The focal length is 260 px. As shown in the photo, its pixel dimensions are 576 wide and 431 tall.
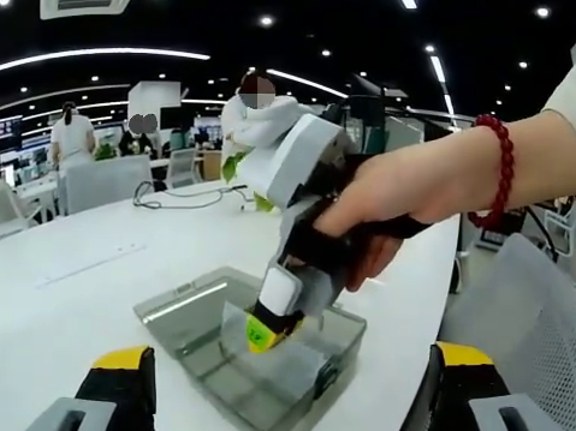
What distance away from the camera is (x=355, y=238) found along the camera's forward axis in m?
0.158

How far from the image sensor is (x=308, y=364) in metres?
0.228

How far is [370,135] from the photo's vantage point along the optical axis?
6.682 ft

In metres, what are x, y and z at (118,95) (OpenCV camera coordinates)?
(-4.059, -3.012, 4.613)

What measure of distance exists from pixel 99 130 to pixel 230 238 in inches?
244.66

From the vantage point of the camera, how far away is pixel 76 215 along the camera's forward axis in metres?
0.763

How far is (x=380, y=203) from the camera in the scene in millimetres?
132

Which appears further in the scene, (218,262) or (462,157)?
(218,262)

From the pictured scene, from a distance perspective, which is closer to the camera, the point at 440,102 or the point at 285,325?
the point at 285,325

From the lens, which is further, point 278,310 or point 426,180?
point 278,310

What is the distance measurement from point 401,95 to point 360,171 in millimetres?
6240

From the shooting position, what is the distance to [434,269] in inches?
16.86

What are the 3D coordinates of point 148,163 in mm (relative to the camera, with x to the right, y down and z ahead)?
(-694, -271, 1115)

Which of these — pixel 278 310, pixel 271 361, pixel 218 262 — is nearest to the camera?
pixel 278 310

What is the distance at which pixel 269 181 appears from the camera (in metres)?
0.153

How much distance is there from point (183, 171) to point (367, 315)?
9.879 ft

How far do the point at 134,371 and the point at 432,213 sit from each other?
0.165 meters

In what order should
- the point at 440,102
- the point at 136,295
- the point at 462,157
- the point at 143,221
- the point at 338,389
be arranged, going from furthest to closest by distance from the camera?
1. the point at 440,102
2. the point at 143,221
3. the point at 136,295
4. the point at 338,389
5. the point at 462,157

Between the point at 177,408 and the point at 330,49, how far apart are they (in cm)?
530.5

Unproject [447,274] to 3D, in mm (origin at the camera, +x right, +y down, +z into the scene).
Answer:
(309, 107, 409)

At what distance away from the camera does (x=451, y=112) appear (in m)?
4.776

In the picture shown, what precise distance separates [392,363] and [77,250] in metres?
0.691

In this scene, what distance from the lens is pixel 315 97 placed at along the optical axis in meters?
5.696
